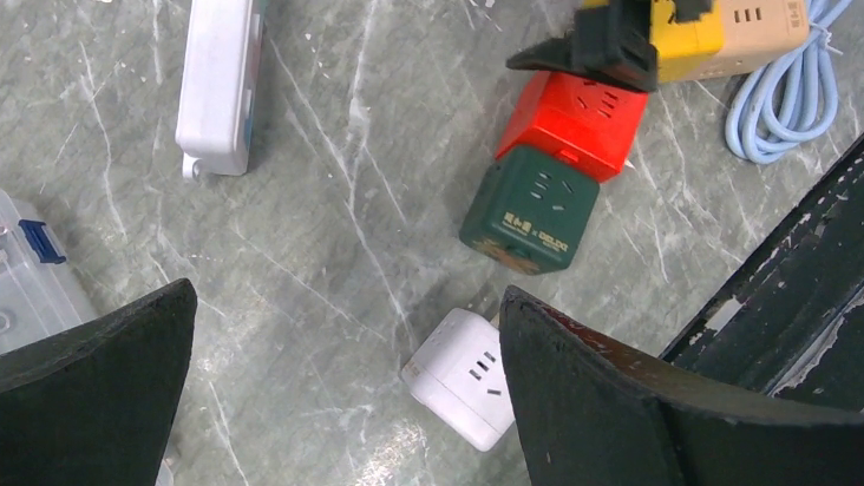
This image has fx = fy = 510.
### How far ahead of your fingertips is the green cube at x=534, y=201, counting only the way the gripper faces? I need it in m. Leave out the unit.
0.114

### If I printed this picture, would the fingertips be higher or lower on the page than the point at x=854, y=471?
Higher.

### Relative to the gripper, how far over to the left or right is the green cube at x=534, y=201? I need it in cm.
9.8 to the right

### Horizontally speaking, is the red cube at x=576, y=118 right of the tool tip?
Yes.

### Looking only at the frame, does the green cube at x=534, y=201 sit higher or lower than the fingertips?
Higher.

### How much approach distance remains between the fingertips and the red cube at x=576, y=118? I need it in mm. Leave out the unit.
147

